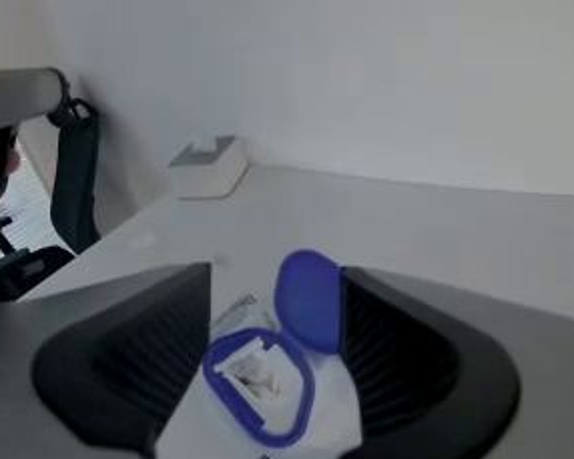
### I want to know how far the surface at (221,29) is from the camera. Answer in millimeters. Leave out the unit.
417

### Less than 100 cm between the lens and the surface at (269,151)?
Yep

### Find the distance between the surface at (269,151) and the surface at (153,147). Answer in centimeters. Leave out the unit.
42.9

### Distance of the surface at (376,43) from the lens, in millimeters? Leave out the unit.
314

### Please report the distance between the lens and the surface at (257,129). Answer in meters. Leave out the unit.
0.538

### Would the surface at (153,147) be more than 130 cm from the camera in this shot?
Nope

